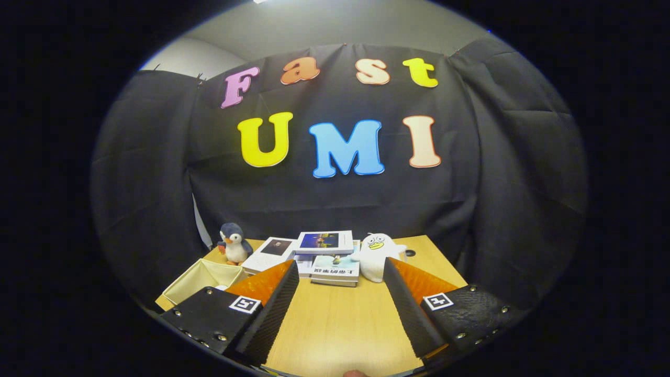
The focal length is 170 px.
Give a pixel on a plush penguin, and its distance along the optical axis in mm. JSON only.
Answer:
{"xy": [234, 243], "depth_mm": 593}

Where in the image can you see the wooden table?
(340, 324)

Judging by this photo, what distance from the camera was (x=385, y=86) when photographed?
2.258ft

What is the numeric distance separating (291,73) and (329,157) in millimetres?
622

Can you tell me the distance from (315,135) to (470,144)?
0.833 meters

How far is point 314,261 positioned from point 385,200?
48.4 centimetres

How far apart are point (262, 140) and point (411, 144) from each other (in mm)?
771

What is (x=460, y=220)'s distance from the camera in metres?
0.761

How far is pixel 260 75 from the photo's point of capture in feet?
2.271

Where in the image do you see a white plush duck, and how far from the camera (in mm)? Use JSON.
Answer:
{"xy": [377, 256], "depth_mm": 523}

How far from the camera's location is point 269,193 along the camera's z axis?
89.8cm

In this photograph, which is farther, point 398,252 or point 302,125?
point 302,125

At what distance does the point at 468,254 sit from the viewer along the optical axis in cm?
74.8

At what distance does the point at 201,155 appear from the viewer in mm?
819

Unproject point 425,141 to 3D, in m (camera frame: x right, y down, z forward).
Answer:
(0.427, -0.308, 0.749)

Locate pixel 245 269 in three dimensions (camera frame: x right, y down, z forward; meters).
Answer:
(-0.362, 0.327, 0.525)

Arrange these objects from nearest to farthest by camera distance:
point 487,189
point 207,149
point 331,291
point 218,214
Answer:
point 331,291
point 487,189
point 207,149
point 218,214

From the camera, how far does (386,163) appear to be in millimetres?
808

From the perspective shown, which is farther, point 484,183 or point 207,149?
point 207,149

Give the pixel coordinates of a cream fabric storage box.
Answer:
(201, 280)

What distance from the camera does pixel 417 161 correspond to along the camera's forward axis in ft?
2.564
